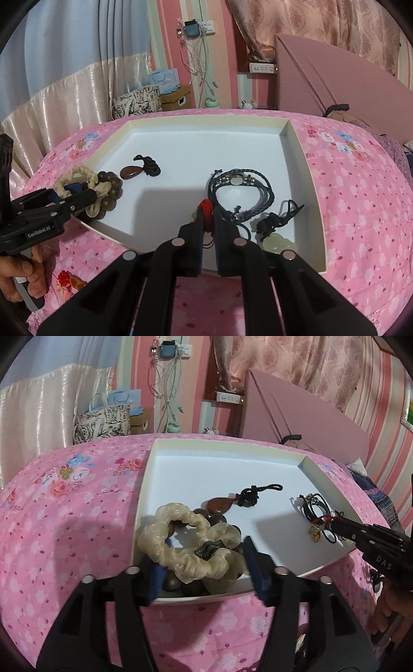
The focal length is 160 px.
Of the surface at 153,490 and the shallow white tray located at 219,449, which one is farther from the camera?
The shallow white tray located at 219,449
Find the distance between the brown teardrop pendant located at 219,505 and the shallow white tray located at 219,449. Answer in cm. A rough figure will do.
13 centimetres
depth check: the surface at 261,551 vs the brown teardrop pendant located at 219,505, which is farther
The brown teardrop pendant located at 219,505
What depth does the camera see the surface at 331,575 at in cm? A rough figure will do.
14 centimetres
Compute the depth of the surface at 243,461 in camera coordinates. Answer in cm. A rough figure will do.
29 centimetres
